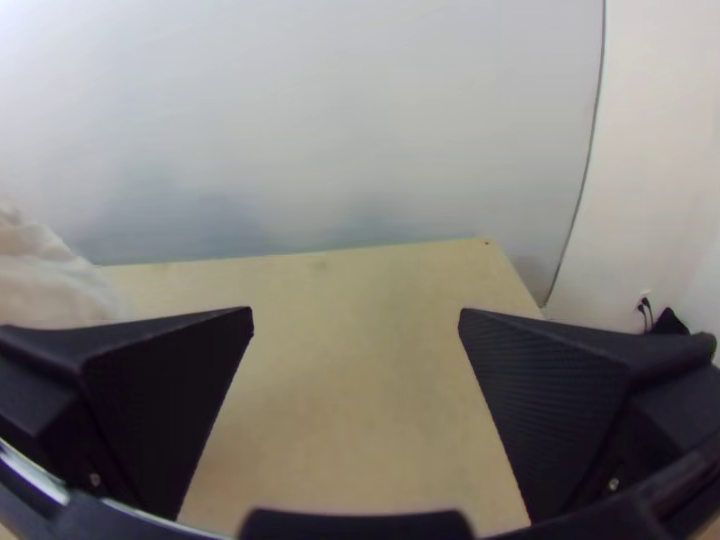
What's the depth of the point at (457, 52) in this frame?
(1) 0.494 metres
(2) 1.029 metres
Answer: 1
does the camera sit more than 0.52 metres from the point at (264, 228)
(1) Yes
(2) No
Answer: 1
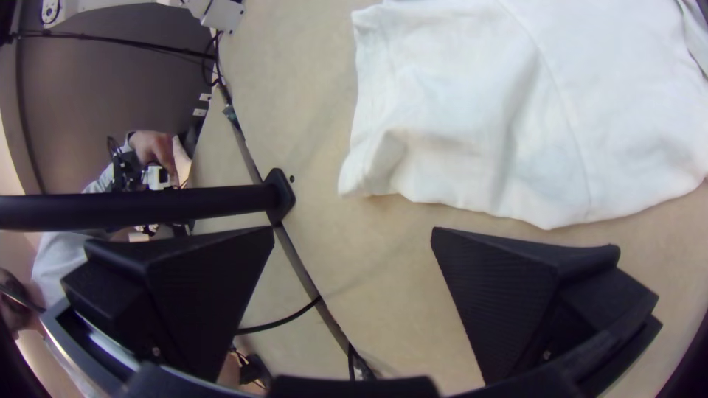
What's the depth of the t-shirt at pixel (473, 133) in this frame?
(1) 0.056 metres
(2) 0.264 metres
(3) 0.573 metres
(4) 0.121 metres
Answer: 4
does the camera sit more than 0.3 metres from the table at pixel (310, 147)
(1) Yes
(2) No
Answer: 2
